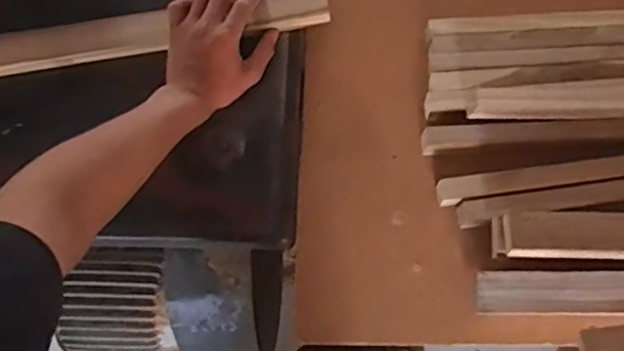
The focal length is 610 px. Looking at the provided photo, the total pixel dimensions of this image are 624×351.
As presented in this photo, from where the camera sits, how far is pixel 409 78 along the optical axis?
737mm

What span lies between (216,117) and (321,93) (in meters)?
0.135

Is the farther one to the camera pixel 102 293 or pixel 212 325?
pixel 102 293

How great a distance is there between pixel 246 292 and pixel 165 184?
0.235 meters

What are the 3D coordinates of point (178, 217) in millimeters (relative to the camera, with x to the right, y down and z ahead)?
(-142, 43, 684)

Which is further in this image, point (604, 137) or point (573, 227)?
point (604, 137)

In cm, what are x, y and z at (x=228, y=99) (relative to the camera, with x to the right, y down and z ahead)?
(-9.1, -8.6, 68.6)

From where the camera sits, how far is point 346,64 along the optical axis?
749mm

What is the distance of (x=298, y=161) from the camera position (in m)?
0.709

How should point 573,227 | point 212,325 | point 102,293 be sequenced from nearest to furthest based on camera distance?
point 573,227 → point 212,325 → point 102,293

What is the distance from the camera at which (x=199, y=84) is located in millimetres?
660

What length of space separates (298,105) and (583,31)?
1.144 ft

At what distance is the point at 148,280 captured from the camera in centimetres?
101.2

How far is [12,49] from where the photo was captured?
0.733 metres

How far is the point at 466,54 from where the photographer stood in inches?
27.33

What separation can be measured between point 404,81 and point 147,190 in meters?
0.323

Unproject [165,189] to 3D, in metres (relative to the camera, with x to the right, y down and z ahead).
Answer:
(-0.156, 0.013, 0.680)

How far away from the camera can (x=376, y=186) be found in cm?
70.9

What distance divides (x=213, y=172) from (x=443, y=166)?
0.854 ft

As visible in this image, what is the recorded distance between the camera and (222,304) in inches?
33.65

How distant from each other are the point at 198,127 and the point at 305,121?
5.00 inches

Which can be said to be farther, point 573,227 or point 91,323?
point 91,323

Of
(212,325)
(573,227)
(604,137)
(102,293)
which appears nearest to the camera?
(573,227)
